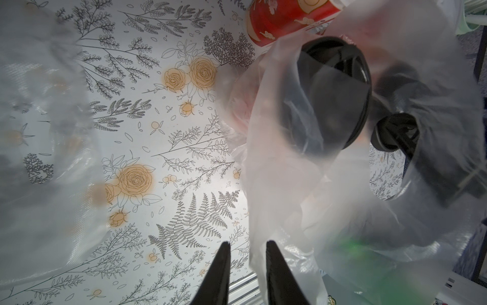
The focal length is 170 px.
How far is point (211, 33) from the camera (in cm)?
24.7
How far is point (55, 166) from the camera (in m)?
0.201
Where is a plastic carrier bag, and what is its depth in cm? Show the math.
Position in the image: (53, 200)
Endpoints: (54, 17), (54, 274)
Apparent span = 274 - 17 = 257 px
True span ~ 28.6 cm
Distance = focal length * true span / apparent span = 170 * 28.6 / 257 = 18.9 cm
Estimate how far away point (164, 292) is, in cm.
29.3
